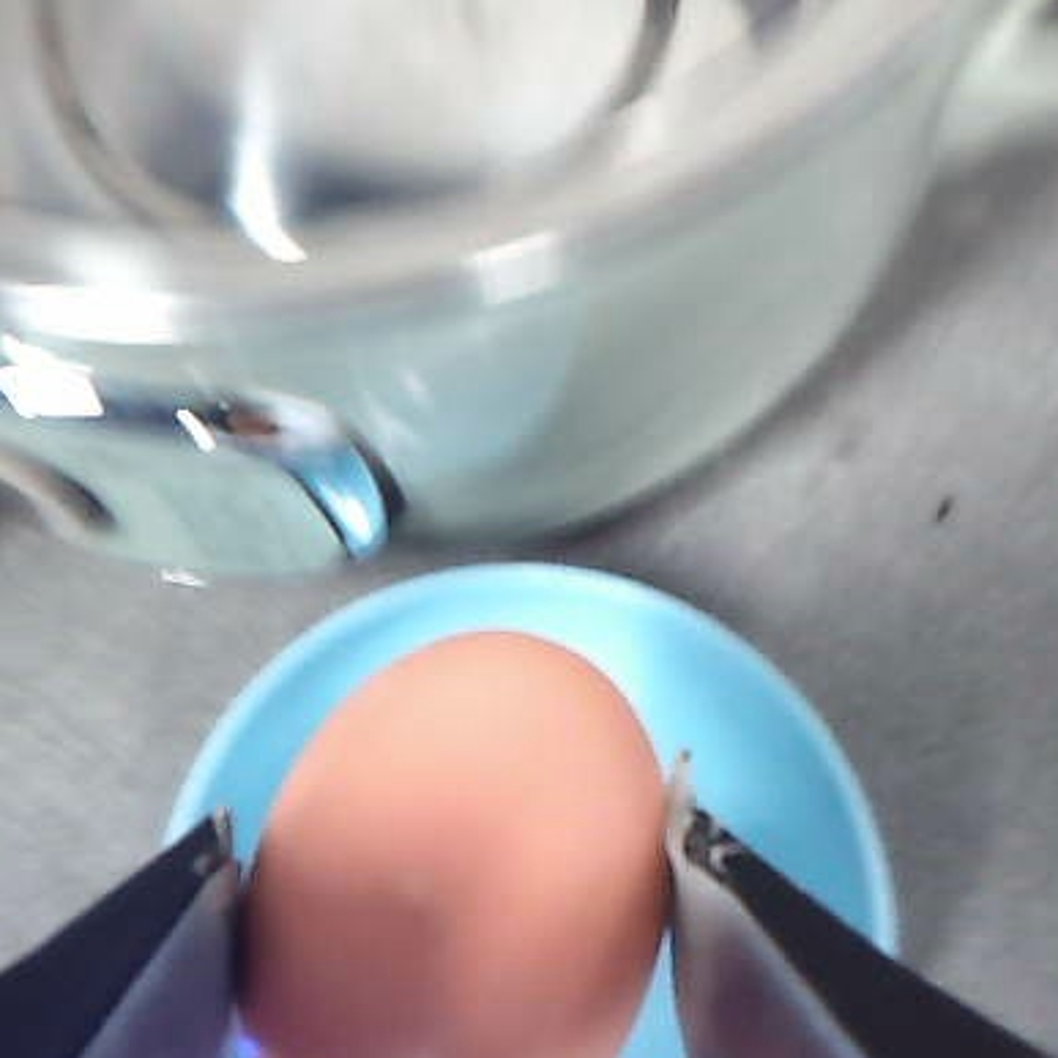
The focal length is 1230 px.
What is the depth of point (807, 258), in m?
0.181
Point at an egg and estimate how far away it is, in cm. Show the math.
Pixel: (455, 889)
Edges: (258, 859), (649, 974)
Size in the image = √((649 - 258)² + (974 - 859)²) = 408 px
Real size ≈ 4.0 cm
Distance from the camera = focal length × real size / size in the image = 1230 × 4.0 / 408 = 12.1 cm
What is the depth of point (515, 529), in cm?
22.7
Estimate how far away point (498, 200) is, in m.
0.143
